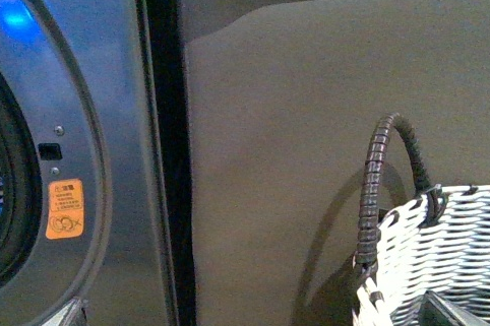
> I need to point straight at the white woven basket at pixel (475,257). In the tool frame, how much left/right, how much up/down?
You'd move 25.9cm right and 17.1cm down.
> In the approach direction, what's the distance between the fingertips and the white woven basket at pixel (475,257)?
Close to 25.4cm.
